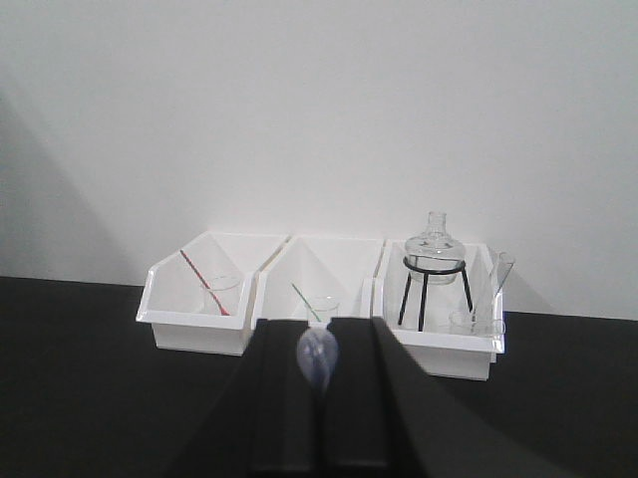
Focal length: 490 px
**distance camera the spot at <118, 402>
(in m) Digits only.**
0.558

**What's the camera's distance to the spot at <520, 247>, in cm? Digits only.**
74.2

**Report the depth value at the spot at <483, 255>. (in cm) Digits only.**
70.2

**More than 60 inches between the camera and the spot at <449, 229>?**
Nope.

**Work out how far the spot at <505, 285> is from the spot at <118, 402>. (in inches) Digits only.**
22.2

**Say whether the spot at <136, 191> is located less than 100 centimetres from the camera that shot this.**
Yep.

